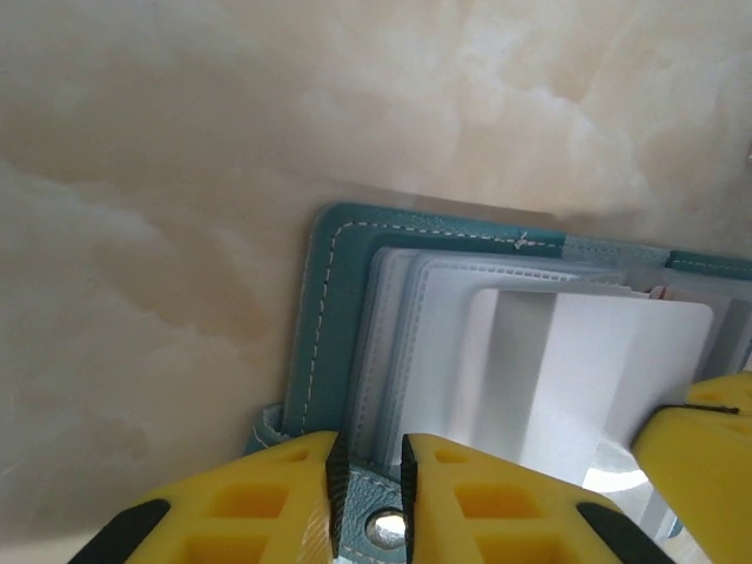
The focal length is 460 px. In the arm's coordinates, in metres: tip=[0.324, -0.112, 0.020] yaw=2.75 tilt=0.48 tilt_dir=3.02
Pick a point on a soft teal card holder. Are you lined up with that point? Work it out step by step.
Soft teal card holder: pixel (334, 304)
Where the gripper would land: (370, 451)
Error right in the picture ≈ -0.005 m
Error up in the picture ≈ 0.031 m
Picture right, in the arm's axes = (cos(yaw), sin(yaw)) = (cos(2.75), sin(2.75)) = (-0.924, 0.382)
Picture up, in the arm's axes = (-sin(yaw), cos(yaw)) = (-0.382, -0.924)
Move = error right · picture right + error up · picture up = -0.005 · (-0.924, 0.382) + 0.031 · (-0.382, -0.924) = (-0.007, -0.031) m
Goal = tip + move = (0.324, -0.112) + (-0.007, -0.031) = (0.317, -0.143) m
Length of the move = √((-0.007)² + (-0.031)²) = 0.032 m
Lined up (within 0.02 m)? 0.032 ≥ 0.02, so no
